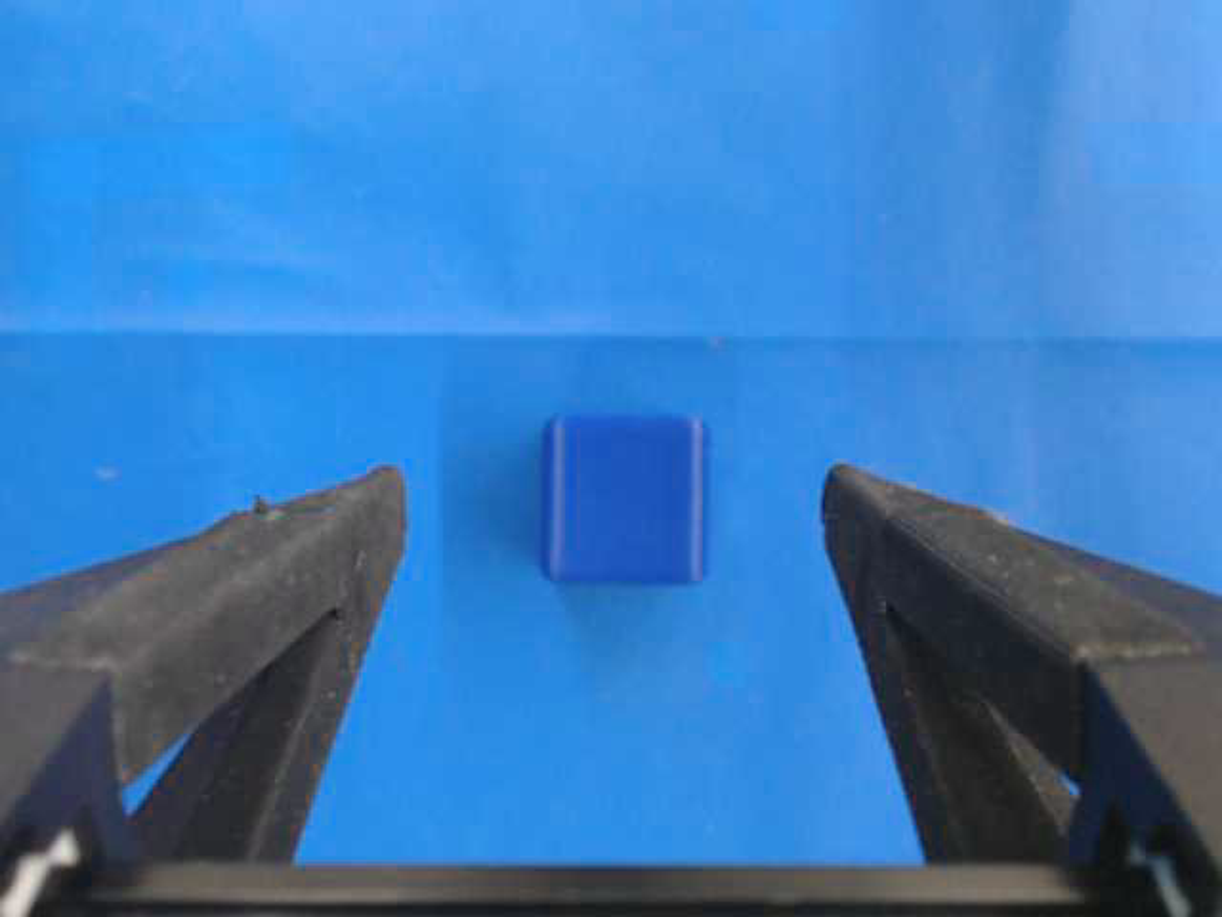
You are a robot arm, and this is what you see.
What's the grasp width for the blue block?
3.9 cm
From where this photo was taken, how far away is the blue block?
29.7 cm
